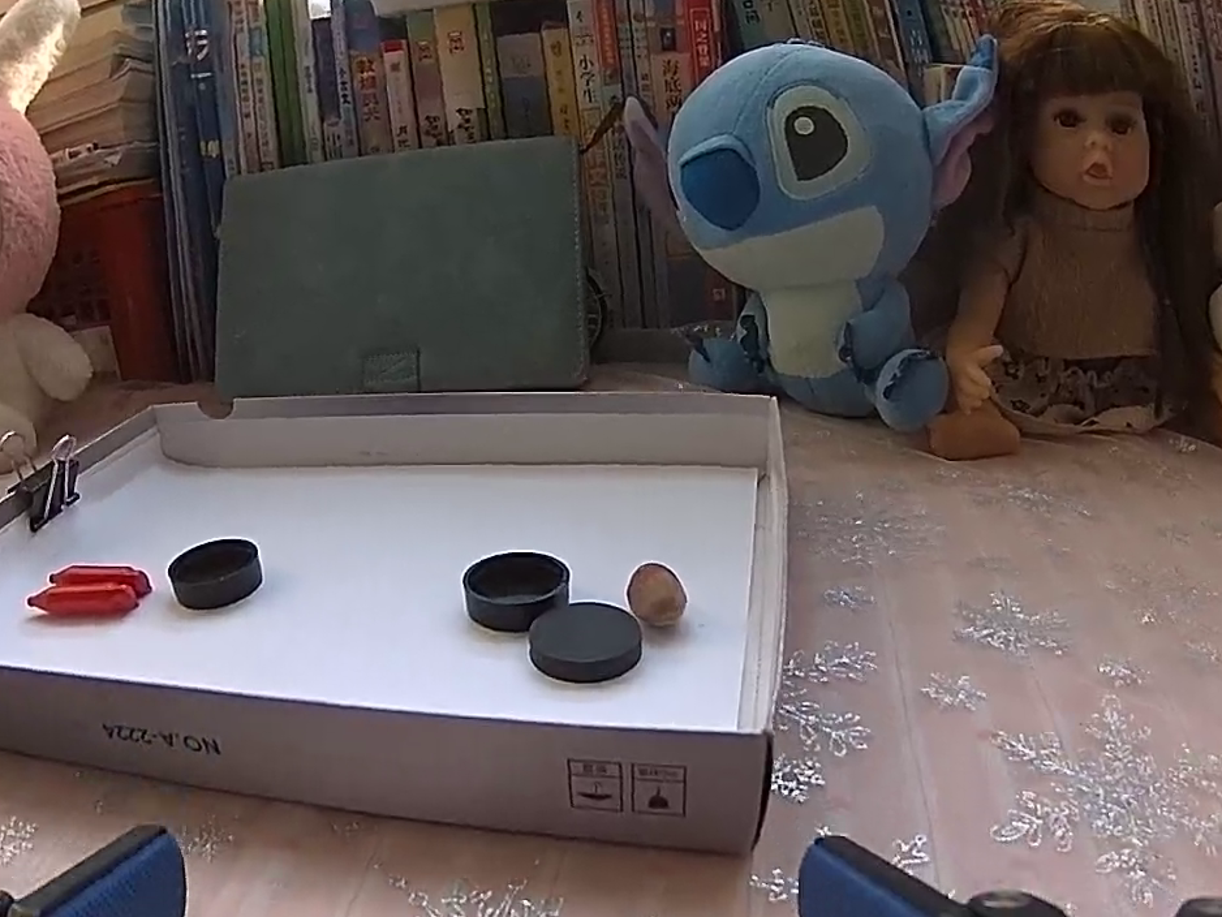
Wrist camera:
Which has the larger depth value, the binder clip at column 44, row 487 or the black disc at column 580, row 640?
binder clip
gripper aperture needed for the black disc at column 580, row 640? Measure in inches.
1.3
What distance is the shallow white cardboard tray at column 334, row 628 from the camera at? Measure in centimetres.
32.2
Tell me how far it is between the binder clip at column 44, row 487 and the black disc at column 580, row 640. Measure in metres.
0.249
